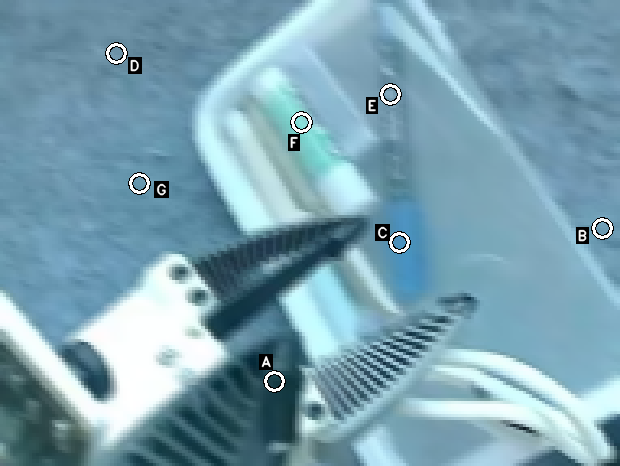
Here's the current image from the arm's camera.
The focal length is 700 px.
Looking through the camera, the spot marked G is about 37.4cm away.
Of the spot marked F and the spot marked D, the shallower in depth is the spot marked F.
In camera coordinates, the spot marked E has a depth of 32.0cm.
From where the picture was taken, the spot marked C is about 31.0cm away.
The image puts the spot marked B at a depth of 27.5cm.
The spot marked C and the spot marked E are 6.9cm apart.
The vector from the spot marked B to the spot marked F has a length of 14.5cm.
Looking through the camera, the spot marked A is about 11.7cm away.
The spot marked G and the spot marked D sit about 7.7cm from each other.
